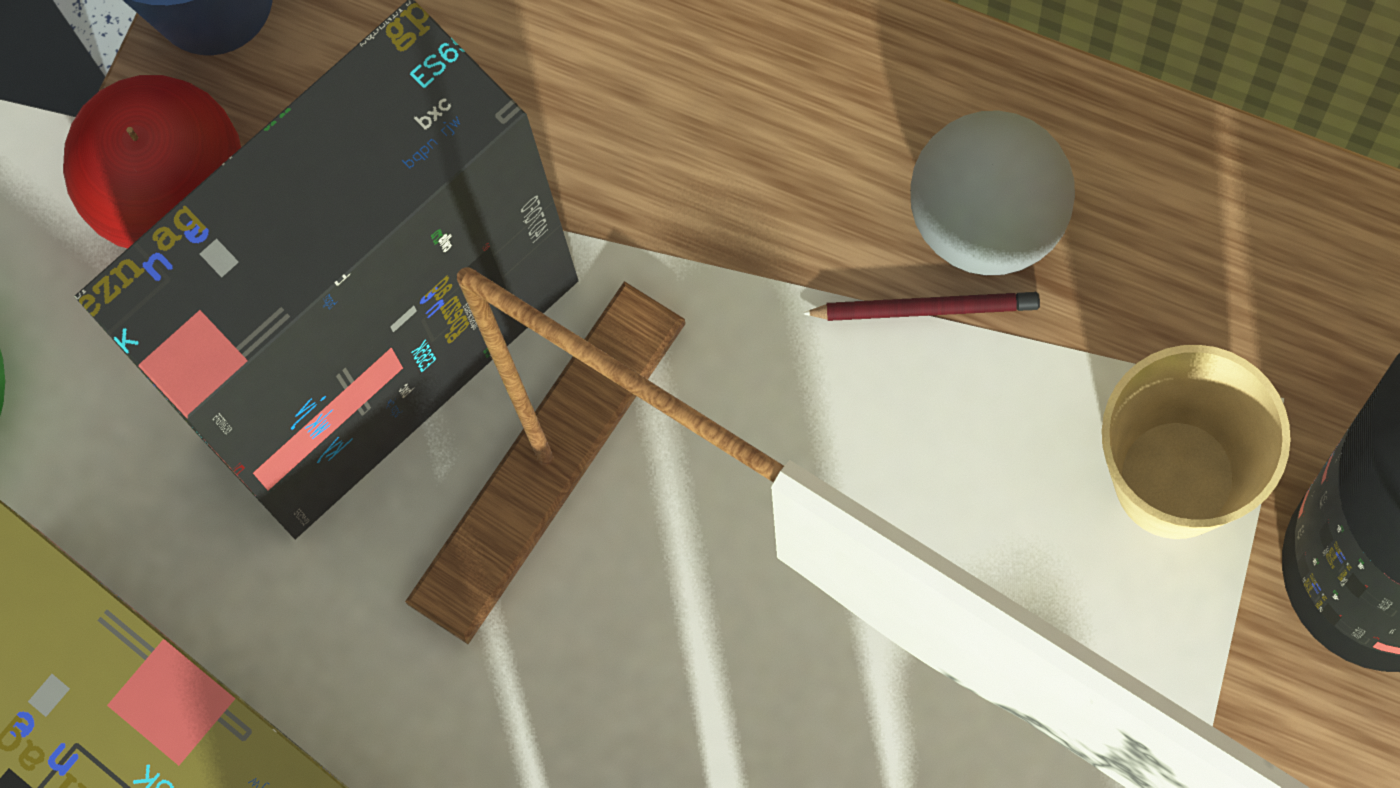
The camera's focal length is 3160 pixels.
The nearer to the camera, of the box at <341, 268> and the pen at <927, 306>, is the box.
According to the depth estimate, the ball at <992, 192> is 4.1 ft from the camera.
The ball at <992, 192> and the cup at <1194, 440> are 0.4 ft apart.
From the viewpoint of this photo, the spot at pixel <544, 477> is 4.2 ft away.
